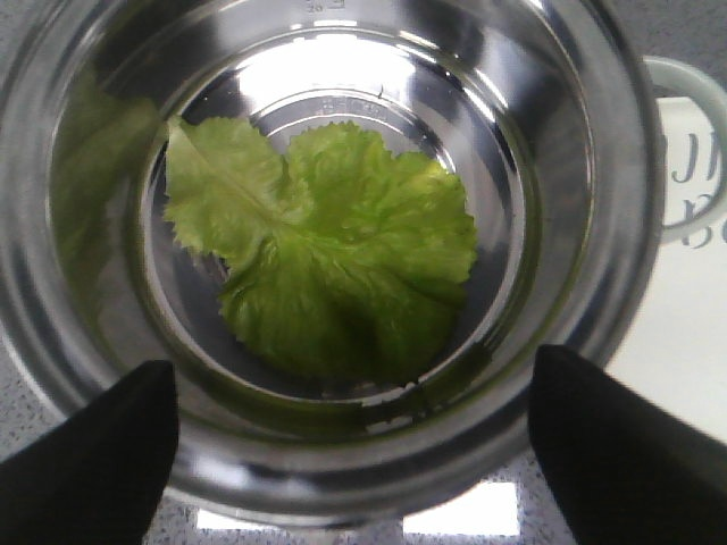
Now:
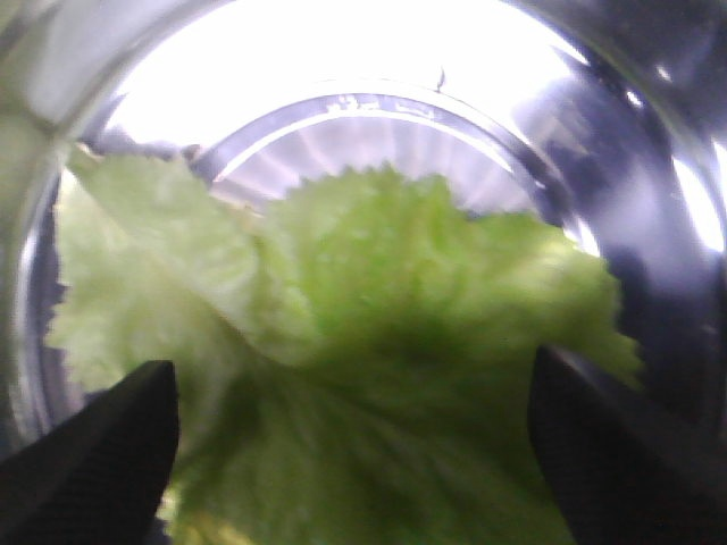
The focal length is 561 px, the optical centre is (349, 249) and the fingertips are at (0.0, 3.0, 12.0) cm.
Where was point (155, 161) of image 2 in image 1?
[232, 120]
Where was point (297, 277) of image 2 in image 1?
[304, 172]
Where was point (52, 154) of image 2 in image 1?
[167, 125]
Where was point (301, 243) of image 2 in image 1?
[307, 155]
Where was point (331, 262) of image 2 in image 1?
[321, 167]
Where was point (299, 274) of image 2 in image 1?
[305, 171]
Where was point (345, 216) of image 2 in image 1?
[329, 144]
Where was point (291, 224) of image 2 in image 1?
[302, 146]
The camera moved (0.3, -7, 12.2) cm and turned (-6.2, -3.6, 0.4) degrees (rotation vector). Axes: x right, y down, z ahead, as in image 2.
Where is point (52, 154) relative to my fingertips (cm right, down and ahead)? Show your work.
Same point in image 1: (167, 125)
Lens distortion: small
Corrected for the turn = (167, 125) rotated by (6.2, 3.6, -0.4) degrees = (199, 64)
Disparity in x = 199 − 52 = 147 px
Pixels from centre = 199 − 349 = -150 px
Depth = (focal length × move right − pixels from centre × move ahead) ÷ disparity = (561 × 0.3 − (-150) × 12.2) ÷ 147 = (168.3 − (-1830)) ÷ 147 = 1998.3 ÷ 147 = 13.6 cm
Right of the camera = (x − centre x) × depth ÷ focal length = (52 − 349) × 13.6 ÷ 561 = -7.2 cm
Down from the camera = (y − centre y) × depth ÷ focal length = (154 − 249) × 13.6 ÷ 561 = -2.3 cm
From the fingertips = (right, down, depth) − fingertips = (-7.2, -2.3, 13.6) − (0.0, 3.0, 12.0) = (-7.2, -5.3, 1.6) cm
Would the fingertips close on that exact spot? no
